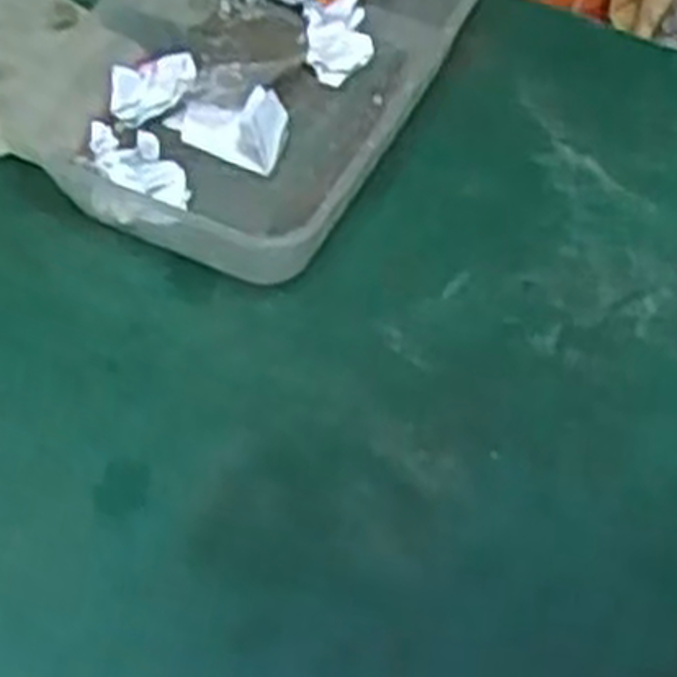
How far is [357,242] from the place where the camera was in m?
0.58

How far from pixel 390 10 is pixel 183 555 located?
1.052 feet

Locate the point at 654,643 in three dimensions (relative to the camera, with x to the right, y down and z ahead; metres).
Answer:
(0.117, 0.113, 0.460)

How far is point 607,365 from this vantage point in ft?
1.74

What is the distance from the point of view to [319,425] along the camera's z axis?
1.698 feet

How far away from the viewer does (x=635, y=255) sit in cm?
56.3

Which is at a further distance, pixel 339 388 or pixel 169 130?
pixel 169 130

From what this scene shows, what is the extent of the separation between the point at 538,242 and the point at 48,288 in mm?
217

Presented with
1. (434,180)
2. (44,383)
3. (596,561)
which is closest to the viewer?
(596,561)

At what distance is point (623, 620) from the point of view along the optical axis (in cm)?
46.7

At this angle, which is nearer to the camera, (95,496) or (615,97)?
(95,496)

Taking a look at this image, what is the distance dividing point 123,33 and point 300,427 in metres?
0.24

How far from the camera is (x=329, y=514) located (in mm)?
493

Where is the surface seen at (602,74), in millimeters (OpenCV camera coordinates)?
(131, -130, 634)

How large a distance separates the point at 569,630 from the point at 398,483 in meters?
0.09

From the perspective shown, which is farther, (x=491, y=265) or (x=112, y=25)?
(x=112, y=25)

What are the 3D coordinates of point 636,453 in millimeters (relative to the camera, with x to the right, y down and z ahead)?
(121, 46, 507)

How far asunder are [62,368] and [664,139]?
29.5 cm

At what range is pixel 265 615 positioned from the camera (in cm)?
46.9

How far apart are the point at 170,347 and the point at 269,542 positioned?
10.4cm

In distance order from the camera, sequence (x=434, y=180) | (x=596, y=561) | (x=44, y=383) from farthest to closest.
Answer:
(x=434, y=180) → (x=44, y=383) → (x=596, y=561)

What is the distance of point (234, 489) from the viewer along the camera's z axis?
0.50 metres

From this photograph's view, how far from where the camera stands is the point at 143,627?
467 mm
